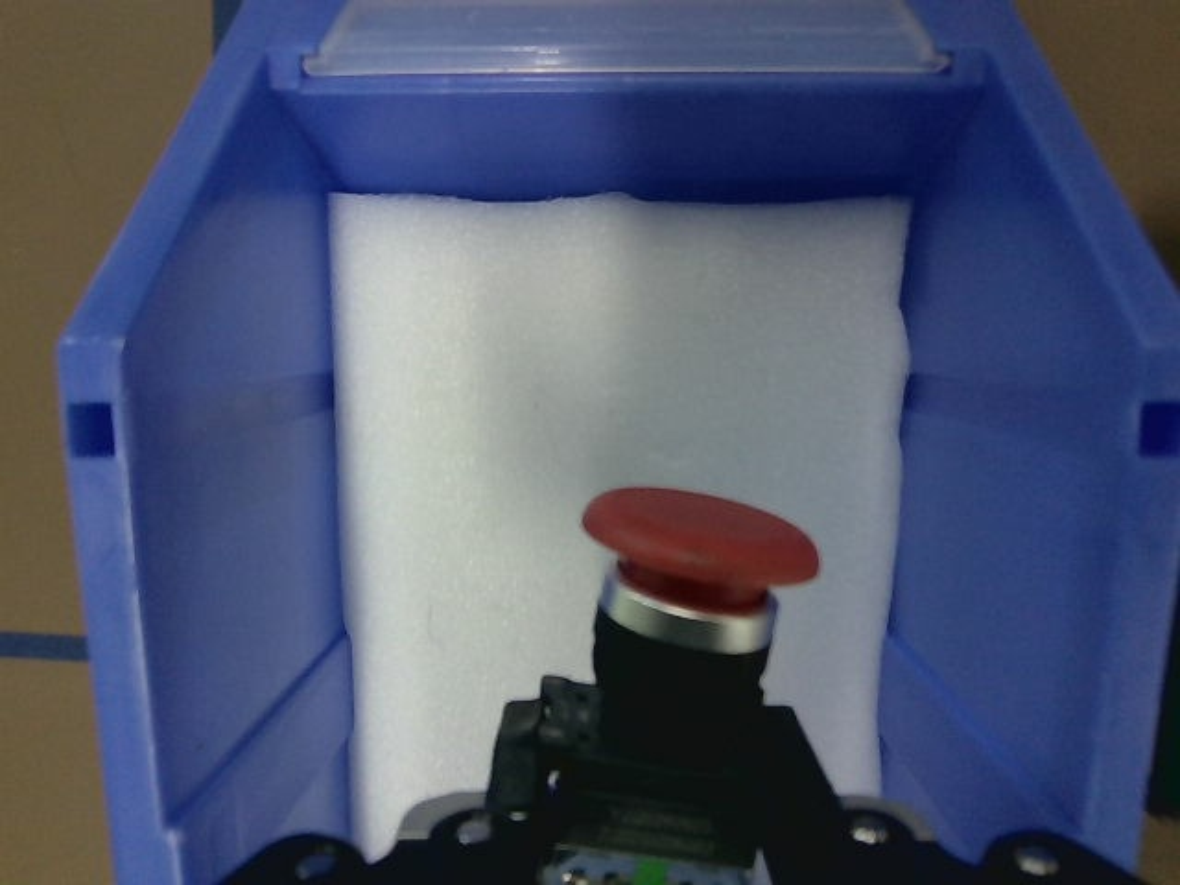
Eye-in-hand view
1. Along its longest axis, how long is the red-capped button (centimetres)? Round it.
4 centimeters
